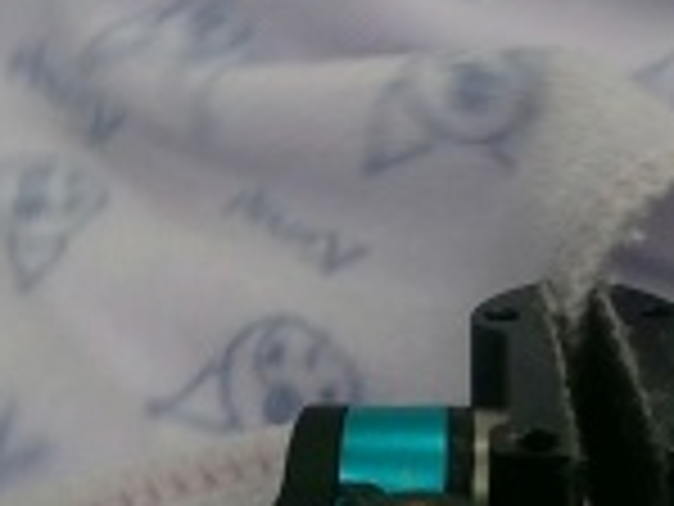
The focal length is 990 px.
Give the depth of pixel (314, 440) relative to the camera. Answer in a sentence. Pixel (314, 440) sits 8.2 cm from the camera.
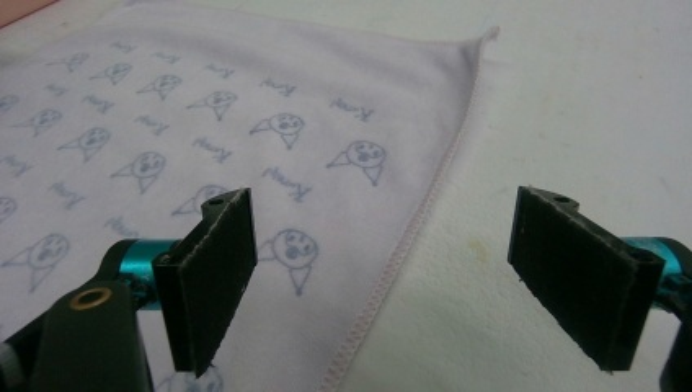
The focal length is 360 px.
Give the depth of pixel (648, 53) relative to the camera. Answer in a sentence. Pixel (648, 53) sits 20.3 cm from the camera.
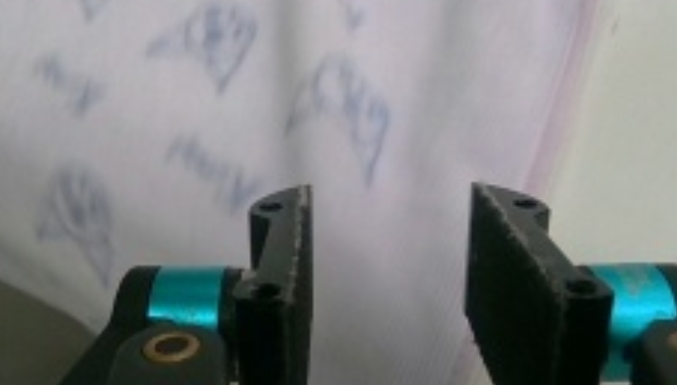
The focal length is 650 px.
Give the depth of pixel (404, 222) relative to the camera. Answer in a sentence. Pixel (404, 222) sits 14.9 cm from the camera.
